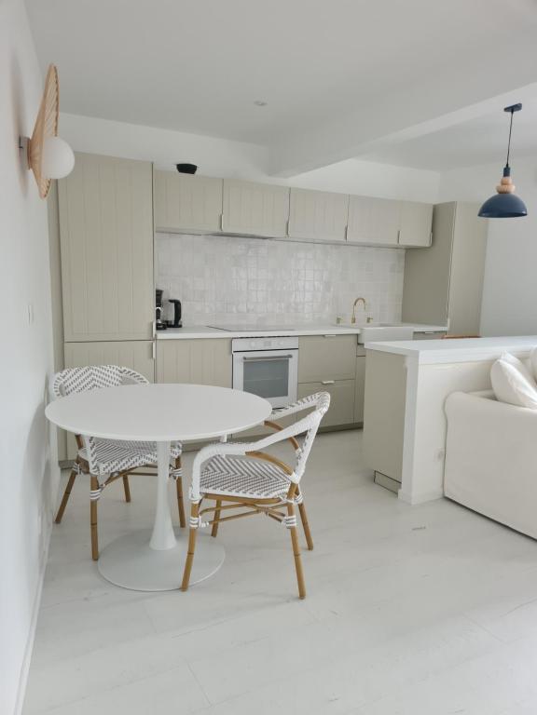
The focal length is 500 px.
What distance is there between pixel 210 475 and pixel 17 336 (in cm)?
97

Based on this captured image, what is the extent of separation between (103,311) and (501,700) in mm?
2994

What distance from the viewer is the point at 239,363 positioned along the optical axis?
156 inches

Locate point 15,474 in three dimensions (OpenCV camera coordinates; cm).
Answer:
(-80, 37, 158)

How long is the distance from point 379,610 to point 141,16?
9.20 feet

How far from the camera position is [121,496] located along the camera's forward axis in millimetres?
3066

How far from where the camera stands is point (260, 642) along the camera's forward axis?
183 cm

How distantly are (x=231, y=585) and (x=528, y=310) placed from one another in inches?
151

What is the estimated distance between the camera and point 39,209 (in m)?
2.72

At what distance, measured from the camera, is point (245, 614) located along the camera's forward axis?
1.98m

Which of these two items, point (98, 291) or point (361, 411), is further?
point (361, 411)

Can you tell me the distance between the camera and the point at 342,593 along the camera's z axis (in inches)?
84.2

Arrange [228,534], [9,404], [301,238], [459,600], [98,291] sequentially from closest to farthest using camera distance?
[9,404] < [459,600] < [228,534] < [98,291] < [301,238]

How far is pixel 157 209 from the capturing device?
3.74 meters

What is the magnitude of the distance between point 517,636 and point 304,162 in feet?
11.1

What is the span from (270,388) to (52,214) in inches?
80.9

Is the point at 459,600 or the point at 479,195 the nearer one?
the point at 459,600

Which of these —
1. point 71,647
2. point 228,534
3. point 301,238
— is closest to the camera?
point 71,647

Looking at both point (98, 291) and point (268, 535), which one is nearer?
point (268, 535)

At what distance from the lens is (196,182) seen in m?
3.85

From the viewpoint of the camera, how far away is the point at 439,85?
2801 millimetres

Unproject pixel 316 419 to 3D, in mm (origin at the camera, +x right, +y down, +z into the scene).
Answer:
(196, 253, 2039)

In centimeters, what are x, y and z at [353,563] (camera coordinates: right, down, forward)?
(41, 98, 238)
